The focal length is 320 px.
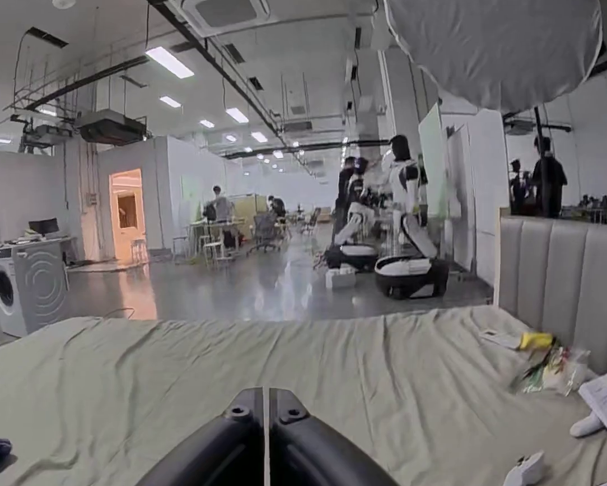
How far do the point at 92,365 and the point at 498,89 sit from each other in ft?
5.700

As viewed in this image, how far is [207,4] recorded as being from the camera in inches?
107.55

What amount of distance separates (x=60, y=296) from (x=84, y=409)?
2.512m

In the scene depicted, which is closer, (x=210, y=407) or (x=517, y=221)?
(x=210, y=407)

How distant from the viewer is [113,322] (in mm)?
1165

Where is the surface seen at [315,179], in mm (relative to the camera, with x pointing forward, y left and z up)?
(7537, -302, 1529)

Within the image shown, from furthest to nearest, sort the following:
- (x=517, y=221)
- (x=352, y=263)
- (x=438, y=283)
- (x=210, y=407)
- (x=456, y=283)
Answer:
(x=352, y=263), (x=456, y=283), (x=438, y=283), (x=517, y=221), (x=210, y=407)

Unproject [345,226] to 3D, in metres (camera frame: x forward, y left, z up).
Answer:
(4.302, -0.577, 0.229)

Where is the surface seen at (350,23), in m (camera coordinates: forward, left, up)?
(5.550, -1.085, 4.492)

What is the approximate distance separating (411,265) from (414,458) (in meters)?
2.649

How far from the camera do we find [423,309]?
259.8 centimetres

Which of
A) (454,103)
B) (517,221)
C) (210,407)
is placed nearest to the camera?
(210,407)

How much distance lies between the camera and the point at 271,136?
781.3cm

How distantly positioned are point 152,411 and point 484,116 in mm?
3329

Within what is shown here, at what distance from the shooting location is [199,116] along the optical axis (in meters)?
7.711

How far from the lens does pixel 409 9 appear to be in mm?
974

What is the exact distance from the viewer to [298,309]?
3.015m

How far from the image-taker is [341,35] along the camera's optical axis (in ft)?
20.672

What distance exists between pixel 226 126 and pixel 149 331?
7.643 m

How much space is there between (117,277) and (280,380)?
5.419 meters

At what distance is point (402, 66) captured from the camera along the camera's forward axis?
5.676 m

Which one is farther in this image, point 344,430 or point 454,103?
point 454,103

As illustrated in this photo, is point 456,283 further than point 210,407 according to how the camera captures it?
Yes
